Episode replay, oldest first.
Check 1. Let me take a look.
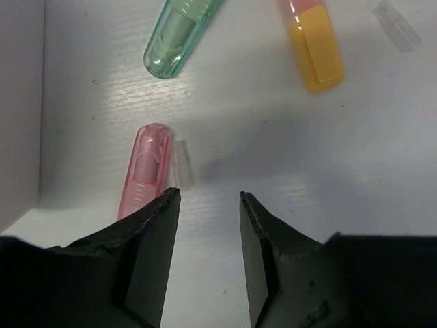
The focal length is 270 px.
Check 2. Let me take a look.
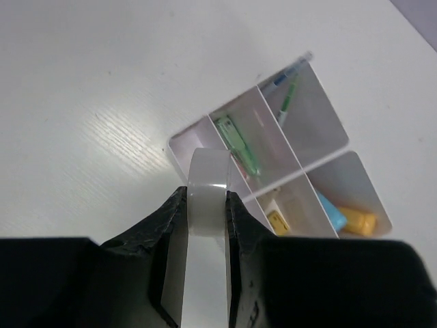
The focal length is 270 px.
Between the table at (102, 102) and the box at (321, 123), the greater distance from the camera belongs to the table.
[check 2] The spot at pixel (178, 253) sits 10.9 cm from the camera.
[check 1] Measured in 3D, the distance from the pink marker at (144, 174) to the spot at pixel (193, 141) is 3.8 cm.
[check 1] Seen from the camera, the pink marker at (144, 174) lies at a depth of 17.4 cm.
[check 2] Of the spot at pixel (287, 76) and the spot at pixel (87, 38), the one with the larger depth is the spot at pixel (87, 38).
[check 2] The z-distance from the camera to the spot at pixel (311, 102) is 26.6 cm.
